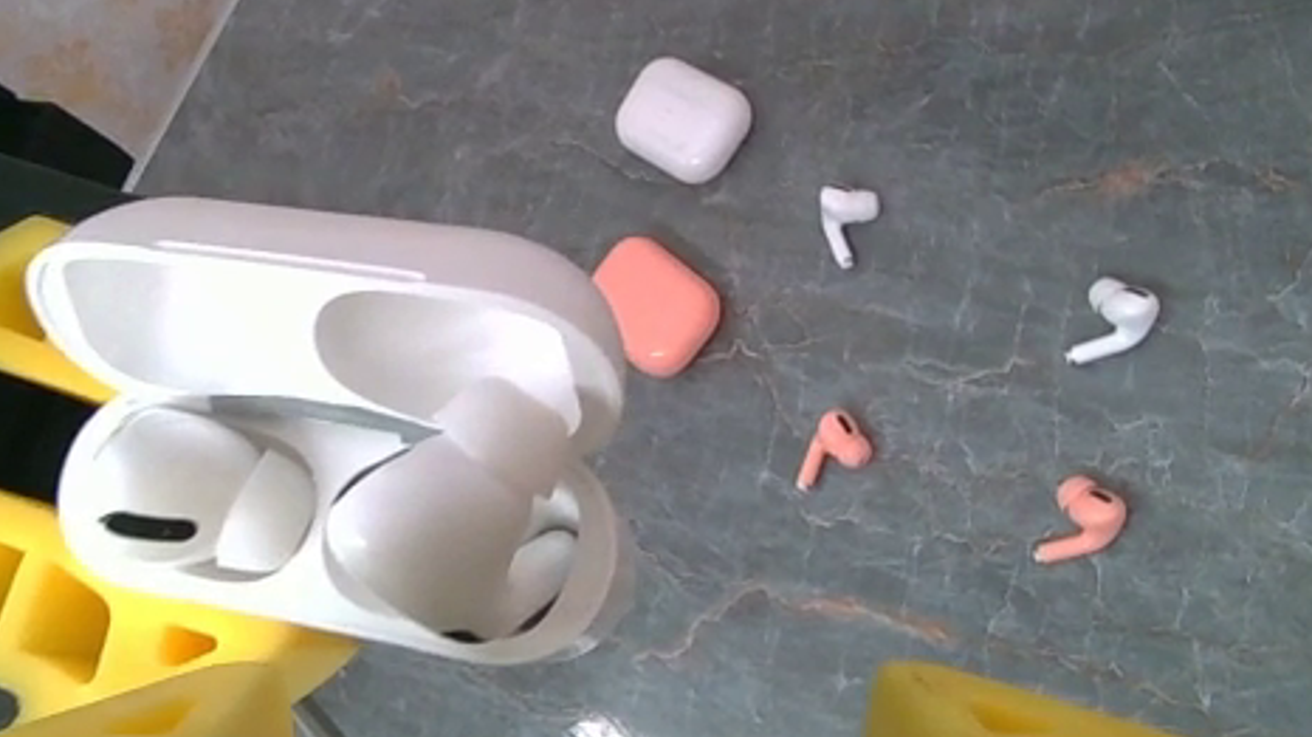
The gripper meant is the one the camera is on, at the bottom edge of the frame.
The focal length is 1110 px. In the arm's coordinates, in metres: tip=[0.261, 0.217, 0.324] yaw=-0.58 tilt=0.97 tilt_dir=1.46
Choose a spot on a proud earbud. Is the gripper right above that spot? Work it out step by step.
Proud earbud: pixel (1130, 306)
Spot straight below the gripper: (1130, 719)
Offset right in the image: about 0.023 m
Offset up in the image: about 0.126 m
Image right, in the arm's axes = (cos(yaw), sin(yaw)) = (cos(-0.58), sin(-0.58)) = (0.836, -0.548)
Image up, in the arm's axes = (-sin(yaw), cos(yaw)) = (0.548, 0.836)
Move = offset right * image right + offset up * image up = 0.023 * (0.836, -0.548) + 0.126 * (0.548, 0.836) = (0.088, 0.093) m
Target = tip + move = (0.261, 0.217) + (0.088, 0.093) = (0.349, 0.310) m
Distance to move = sqrt(0.088^2 + 0.093^2) = 0.128 m
Lined up (within 0.02 m)? 0.128 >= 0.02, so no
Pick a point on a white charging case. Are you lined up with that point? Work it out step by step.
White charging case: pixel (320, 331)
Spot straight below the gripper: (1130, 719)
Offset right in the image: about -0.018 m
Offset up in the image: about 0.033 m
Image right, in the arm's axes = (cos(yaw), sin(yaw)) = (cos(-0.58), sin(-0.58)) = (0.836, -0.548)
Image up, in the arm's axes = (-sin(yaw), cos(yaw)) = (0.548, 0.836)
Move = offset right * image right + offset up * image up = -0.018 * (0.836, -0.548) + 0.033 * (0.548, 0.836) = (0.003, 0.037) m
Target = tip + move = (0.261, 0.217) + (0.003, 0.037) = (0.264, 0.254) m
Distance to move = sqrt(0.003^2 + 0.037^2) = 0.037 m
Lined up (within 0.02 m)? 0.037 >= 0.02, so no
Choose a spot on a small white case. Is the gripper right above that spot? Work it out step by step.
Small white case: pixel (684, 120)
Spot straight below the gripper: (1130, 719)
Offset right in the image: about -0.130 m
Offset up in the image: about 0.238 m
Image right, in the arm's axes = (cos(yaw), sin(yaw)) = (cos(-0.58), sin(-0.58)) = (0.836, -0.548)
Image up, in the arm's axes = (-sin(yaw), cos(yaw)) = (0.548, 0.836)
Move = offset right * image right + offset up * image up = -0.130 * (0.836, -0.548) + 0.238 * (0.548, 0.836) = (0.022, 0.270) m
Target = tip + move = (0.261, 0.217) + (0.022, 0.270) = (0.283, 0.487) m
Distance to move = sqrt(0.022^2 + 0.270^2) = 0.271 m
Lined up (within 0.02 m)? 0.271 >= 0.02, so no
